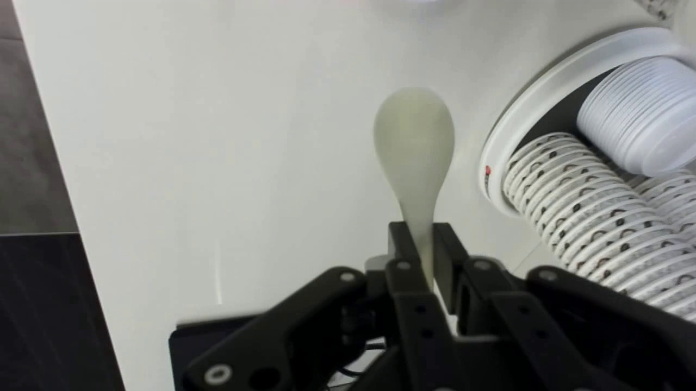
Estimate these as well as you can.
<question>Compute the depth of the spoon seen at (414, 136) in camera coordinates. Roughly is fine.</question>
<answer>The spoon seen at (414, 136) appears at a camera distance of 174 millimetres.</answer>
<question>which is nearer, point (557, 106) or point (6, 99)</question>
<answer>Of point (6, 99) and point (557, 106), the one nearer the lens is point (557, 106).</answer>
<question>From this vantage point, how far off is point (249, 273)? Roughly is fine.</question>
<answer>In camera coordinates, point (249, 273) has a depth of 471 millimetres.</answer>
